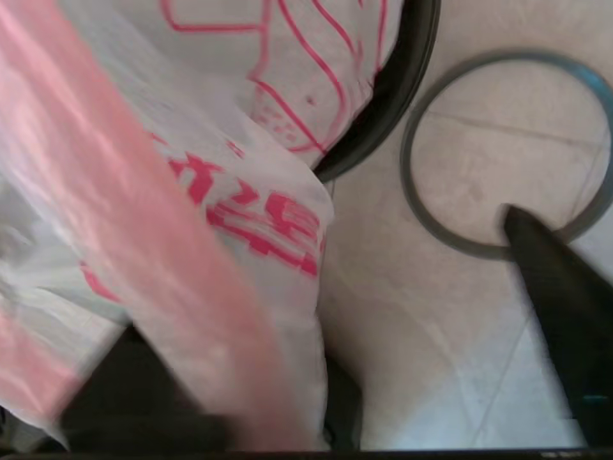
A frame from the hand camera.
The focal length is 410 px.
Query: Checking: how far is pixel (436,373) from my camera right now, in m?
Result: 0.638 m
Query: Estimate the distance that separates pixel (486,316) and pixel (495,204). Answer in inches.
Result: 6.8 in
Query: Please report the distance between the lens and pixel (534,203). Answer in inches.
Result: 19.1 in
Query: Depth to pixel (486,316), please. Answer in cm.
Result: 56.9 cm
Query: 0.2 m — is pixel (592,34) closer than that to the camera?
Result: no
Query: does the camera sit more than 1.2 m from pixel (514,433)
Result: no
